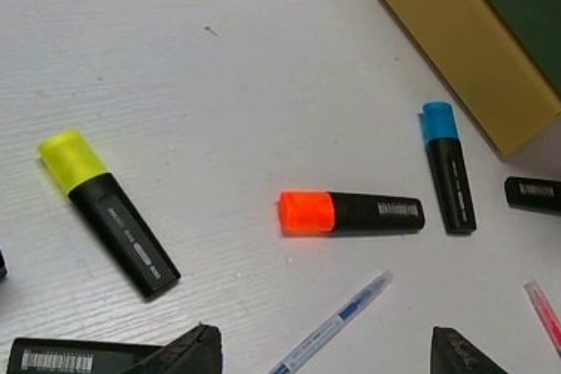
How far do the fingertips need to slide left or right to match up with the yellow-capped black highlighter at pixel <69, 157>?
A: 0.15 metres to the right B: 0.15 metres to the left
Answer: B: 0.15 metres to the left
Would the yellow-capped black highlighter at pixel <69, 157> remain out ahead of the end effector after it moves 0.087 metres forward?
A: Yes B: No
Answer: A: Yes
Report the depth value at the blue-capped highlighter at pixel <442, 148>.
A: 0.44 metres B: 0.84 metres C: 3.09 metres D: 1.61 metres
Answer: A: 0.44 metres
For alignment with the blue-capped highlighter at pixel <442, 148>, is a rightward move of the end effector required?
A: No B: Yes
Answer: B: Yes
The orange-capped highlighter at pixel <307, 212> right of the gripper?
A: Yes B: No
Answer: B: No
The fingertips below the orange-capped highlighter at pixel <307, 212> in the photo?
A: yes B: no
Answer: A: yes
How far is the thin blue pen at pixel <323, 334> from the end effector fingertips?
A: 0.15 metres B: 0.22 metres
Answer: B: 0.22 metres
